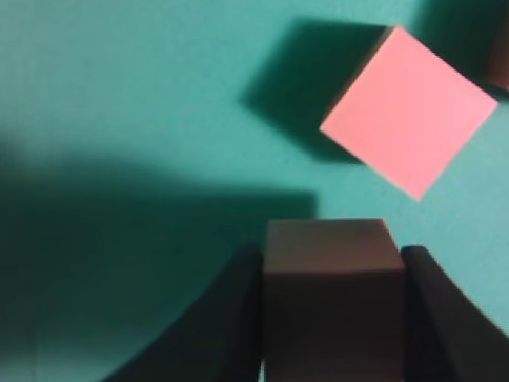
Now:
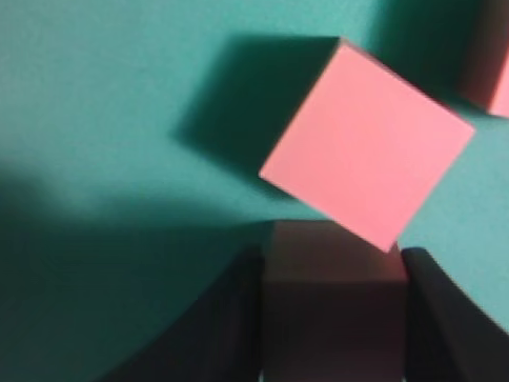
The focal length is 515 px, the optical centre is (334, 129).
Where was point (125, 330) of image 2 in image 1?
[182, 264]
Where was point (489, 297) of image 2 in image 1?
[496, 259]
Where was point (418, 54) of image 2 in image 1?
[451, 45]
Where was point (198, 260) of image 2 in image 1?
[250, 207]
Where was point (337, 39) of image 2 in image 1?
[385, 27]
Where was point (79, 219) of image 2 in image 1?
[154, 164]
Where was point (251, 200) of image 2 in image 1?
[300, 159]
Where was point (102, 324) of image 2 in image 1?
[163, 257]
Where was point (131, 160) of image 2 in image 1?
[203, 117]
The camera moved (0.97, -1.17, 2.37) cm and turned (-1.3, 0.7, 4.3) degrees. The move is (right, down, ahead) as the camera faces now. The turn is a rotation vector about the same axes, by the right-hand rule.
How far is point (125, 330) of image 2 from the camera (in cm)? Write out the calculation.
Same point in image 1: (182, 264)
Lens distortion: small
Corrected for the turn = (182, 264) rotated by (1.3, -0.7, -4.3) degrees = (186, 263)
Disparity in y = 263 - 330 = -67 px
Pixels from centre = 263 - 129 = 134 px
Depth = (focal length × move down - pixels from centre × move ahead) / disparity = (515 × (-1.17) - 134 × 2.37) / (-67) = (-602.55 - 317.58) / (-67) = -920.13 / (-67) = 13.7 cm
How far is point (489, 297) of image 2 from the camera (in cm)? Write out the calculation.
Same point in image 1: (496, 259)
Lens distortion: small
Corrected for the turn = (496, 259) rotated by (1.3, -0.7, -4.3) degrees = (497, 234)
Disparity in y = 234 - 297 = -63 px
Pixels from centre = 234 - 129 = 105 px
Depth = (focal length × move down - pixels from centre × move ahead) / disparity = (515 × (-1.17) - 105 × 2.37) / (-63) = (-602.55 - 248.85) / (-63) = -851.4 / (-63) = 13.5 cm
